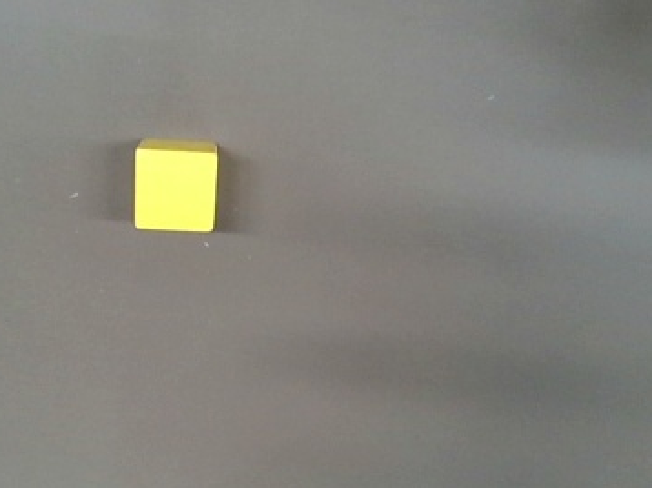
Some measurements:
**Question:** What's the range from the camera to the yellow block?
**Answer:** about 42.6 centimeters

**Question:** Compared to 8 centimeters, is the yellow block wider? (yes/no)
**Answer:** no

